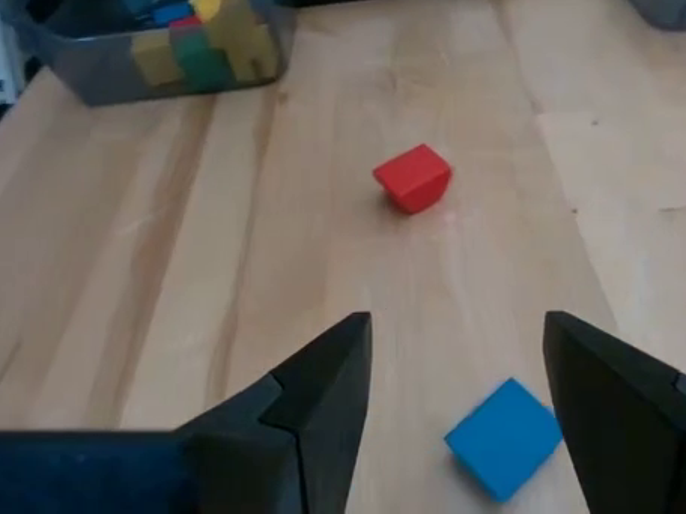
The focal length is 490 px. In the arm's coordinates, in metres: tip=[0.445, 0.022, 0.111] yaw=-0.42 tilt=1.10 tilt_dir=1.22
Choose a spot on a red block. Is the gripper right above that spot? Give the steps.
Red block: pixel (414, 175)
Spot straight below the gripper: (473, 467)
Error right in the picture ~ -0.020 m
Error up in the picture ~ 0.160 m
Picture right, in the arm's axes = (cos(yaw), sin(yaw)) = (cos(-0.42), sin(-0.42)) = (0.913, -0.408)
Picture up, in the arm's axes = (-sin(yaw), cos(yaw)) = (0.408, 0.913)
Move = error right * picture right + error up * picture up = -0.020 * (0.913, -0.408) + 0.160 * (0.408, 0.913) = (0.047, 0.154) m
New position = tip + move = (0.445, 0.022) + (0.047, 0.154) = (0.492, 0.176) m
Distance to move = sqrt(0.047**2 + 0.154**2) = 0.161 m
Lined up (within 0.02 m)? 0.161 >= 0.02, so no
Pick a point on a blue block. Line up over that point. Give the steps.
Blue block: pixel (504, 439)
Spot straight below the gripper: (473, 467)
Error right in the picture ~ 0.012 m
Error up in the picture ~ 0.010 m
Picture right, in the arm's axes = (cos(yaw), sin(yaw)) = (cos(-0.42), sin(-0.42)) = (0.913, -0.408)
Picture up, in the arm's axes = (-sin(yaw), cos(yaw)) = (0.408, 0.913)
Move = error right * picture right + error up * picture up = 0.012 * (0.913, -0.408) + 0.010 * (0.408, 0.913) = (0.015, 0.004) m
New position = tip + move = (0.445, 0.022) + (0.015, 0.004) = (0.460, 0.026) m
Distance to move = sqrt(0.015**2 + 0.004**2) = 0.016 m
Lined up before moving (within 0.02 m)? 0.016 < 0.02, so yes
